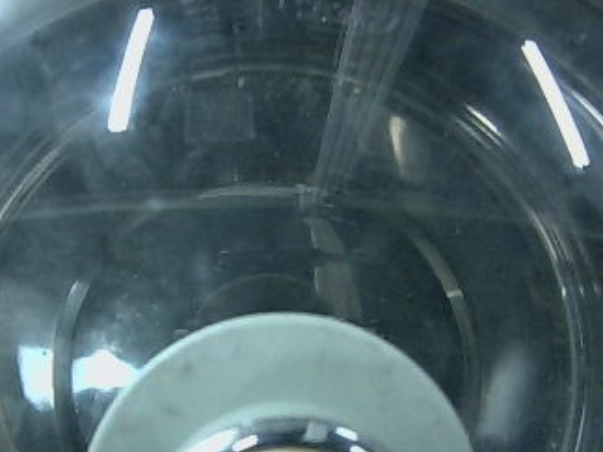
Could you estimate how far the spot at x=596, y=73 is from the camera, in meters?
0.187

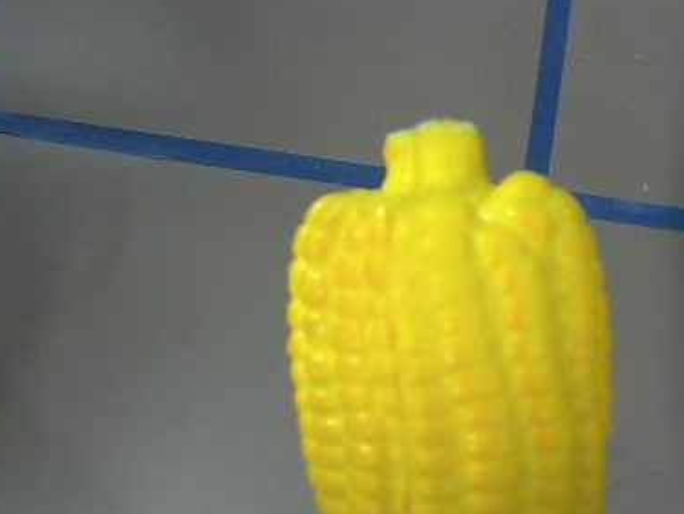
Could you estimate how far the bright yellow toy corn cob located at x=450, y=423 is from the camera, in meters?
0.113

